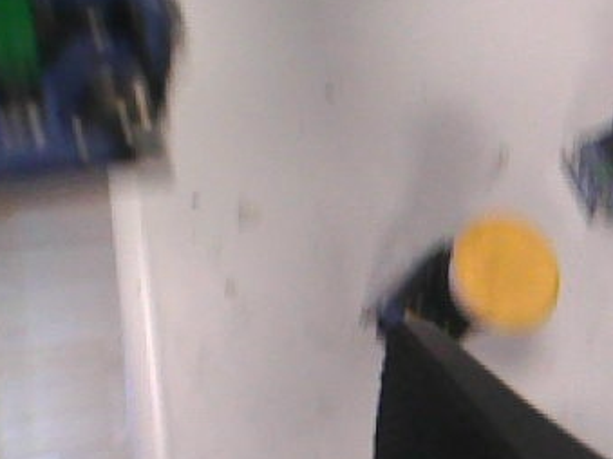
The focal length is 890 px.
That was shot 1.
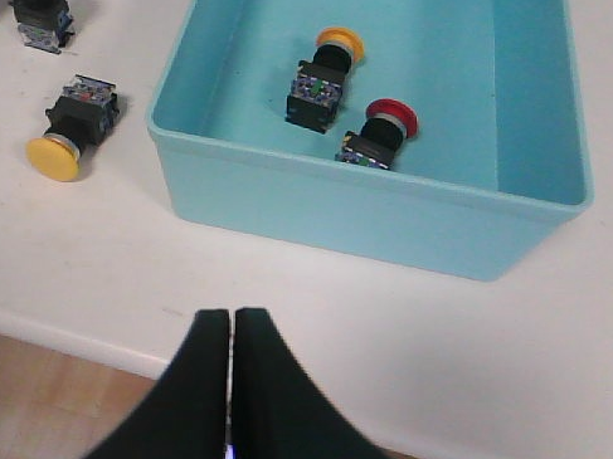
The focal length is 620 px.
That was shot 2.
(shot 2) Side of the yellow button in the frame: left.
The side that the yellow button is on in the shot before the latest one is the right.
